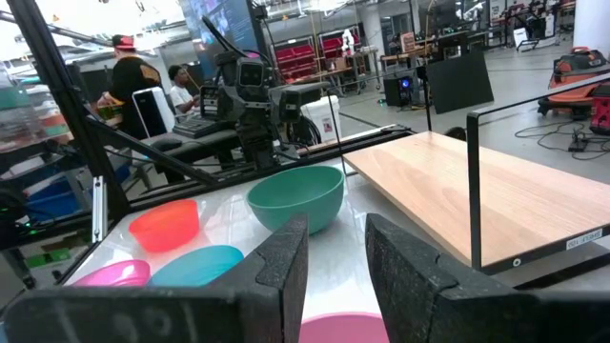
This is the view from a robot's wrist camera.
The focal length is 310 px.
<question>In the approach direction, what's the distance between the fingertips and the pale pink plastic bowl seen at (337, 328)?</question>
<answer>8 cm</answer>
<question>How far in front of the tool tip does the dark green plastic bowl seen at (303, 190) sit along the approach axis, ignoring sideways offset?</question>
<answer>41 cm</answer>
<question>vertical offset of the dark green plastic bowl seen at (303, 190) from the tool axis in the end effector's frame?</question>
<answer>down: 17 cm</answer>
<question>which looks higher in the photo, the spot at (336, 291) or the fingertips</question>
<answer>the fingertips</answer>
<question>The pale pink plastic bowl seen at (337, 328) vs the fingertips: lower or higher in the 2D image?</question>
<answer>lower</answer>
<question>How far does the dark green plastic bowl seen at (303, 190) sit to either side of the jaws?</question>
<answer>left: 2 cm</answer>
